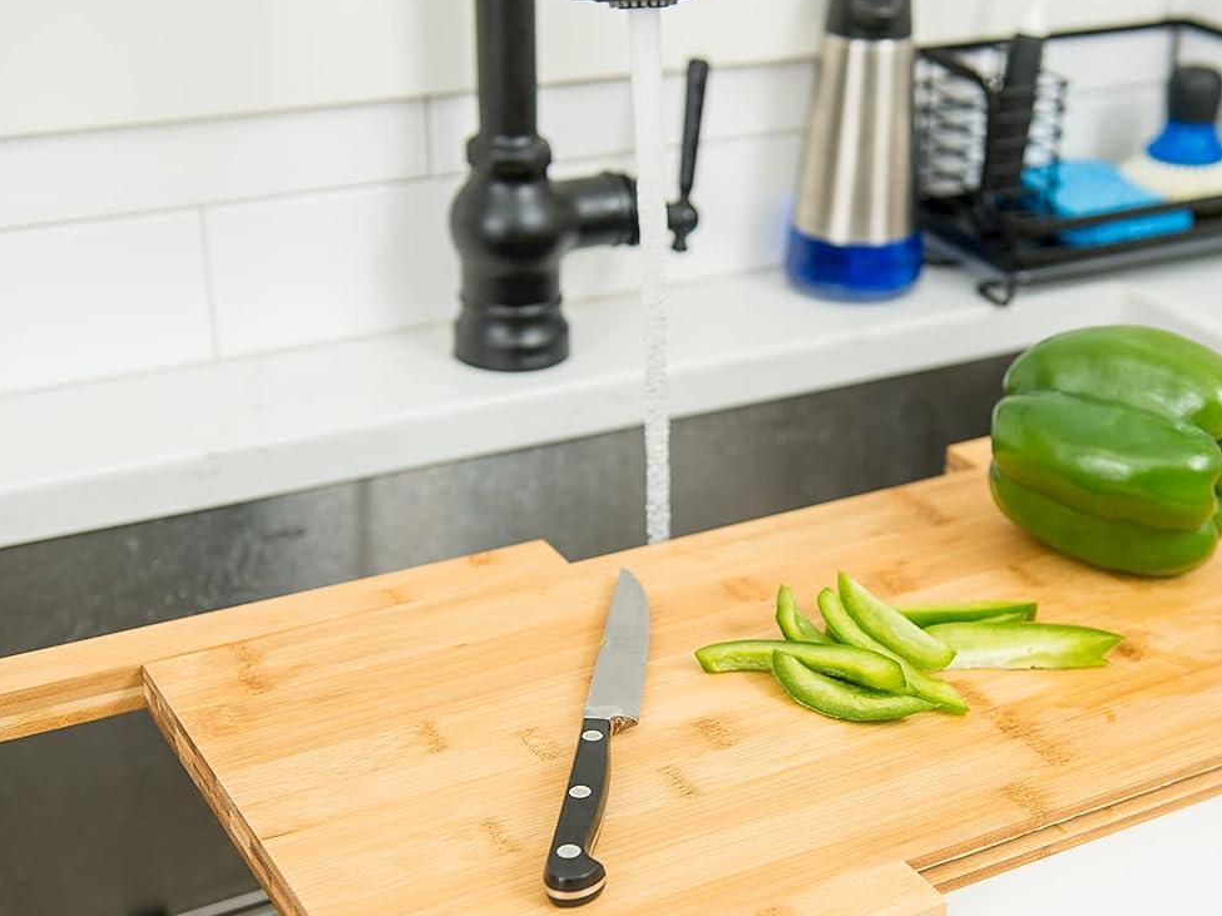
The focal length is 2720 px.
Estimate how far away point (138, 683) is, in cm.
119.7
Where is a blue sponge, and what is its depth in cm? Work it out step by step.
Pixel: (1097, 199)
Opposite edges: (1025, 177), (1187, 227)
Span in pixels = sqrt((1187 - 1025)^2 + (227 - 177)^2) = 170 px
Real span ≈ 10.2 cm
Depth = focal length * real span / span in pixels = 2720 * 10.2 / 170 = 163.2 cm
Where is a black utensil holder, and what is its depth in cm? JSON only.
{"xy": [999, 156], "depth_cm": 159.0}
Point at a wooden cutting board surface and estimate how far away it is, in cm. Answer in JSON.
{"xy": [755, 773], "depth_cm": 114.3}
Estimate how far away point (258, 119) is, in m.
1.46
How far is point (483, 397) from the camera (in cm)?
146.1
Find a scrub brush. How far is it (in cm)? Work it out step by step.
Pixel: (1188, 144)
Opposite edges: (1183, 201), (1198, 64)
Span in pixels = sqrt((1198 - 1183)^2 + (201 - 64)^2) = 138 px
Real span ≈ 8.5 cm
Depth = focal length * real span / span in pixels = 2720 * 8.5 / 138 = 167.5 cm
